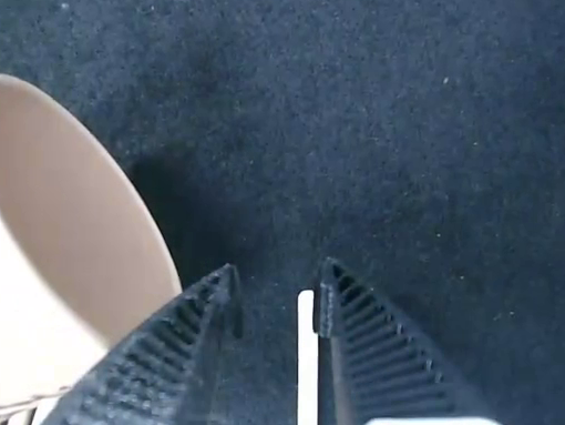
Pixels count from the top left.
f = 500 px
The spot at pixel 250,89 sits 16 centimetres from the camera.
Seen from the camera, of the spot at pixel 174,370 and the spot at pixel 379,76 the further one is the spot at pixel 379,76.
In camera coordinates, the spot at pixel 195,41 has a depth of 16 centimetres.
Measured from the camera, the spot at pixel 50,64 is 16 centimetres away.
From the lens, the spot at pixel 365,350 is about 10 centimetres away.
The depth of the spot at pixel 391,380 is 9 centimetres.
